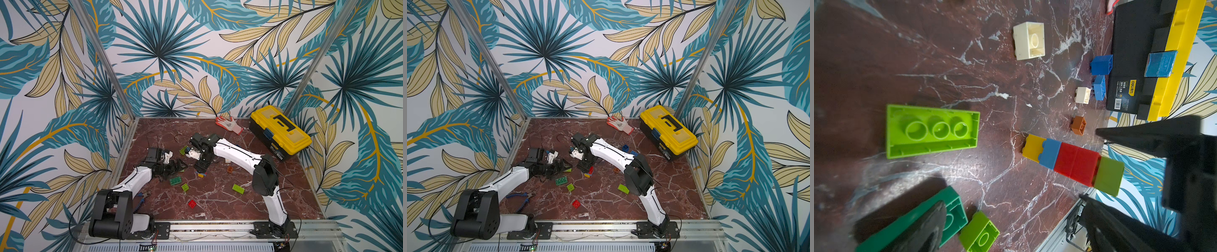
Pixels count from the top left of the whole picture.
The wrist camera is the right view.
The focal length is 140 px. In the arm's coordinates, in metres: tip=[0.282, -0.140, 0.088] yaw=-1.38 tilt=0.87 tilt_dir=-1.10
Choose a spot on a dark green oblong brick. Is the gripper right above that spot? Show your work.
Dark green oblong brick: at (953, 207)
Where the gripper would land: (961, 166)
Error right in the picture ≈ -0.019 m
Error up in the picture ≈ -0.021 m
Picture right, in the arm's axes = (cos(yaw), sin(yaw)) = (cos(-1.38), sin(-1.38)) = (0.190, -0.982)
Picture up, in the arm's axes = (-sin(yaw), cos(yaw)) = (0.982, 0.190)
Move = error right · picture right + error up · picture up = -0.019 · (0.190, -0.982) + (-0.021) · (0.982, 0.190) = (-0.024, 0.015) m
Goal = tip + move = (0.282, -0.140) + (-0.024, 0.015) = (0.258, -0.125) m
Length of the move = √((-0.024)² + 0.015²) = 0.028 m
Lined up (within 0.02 m)? 0.028 ≥ 0.02, so no
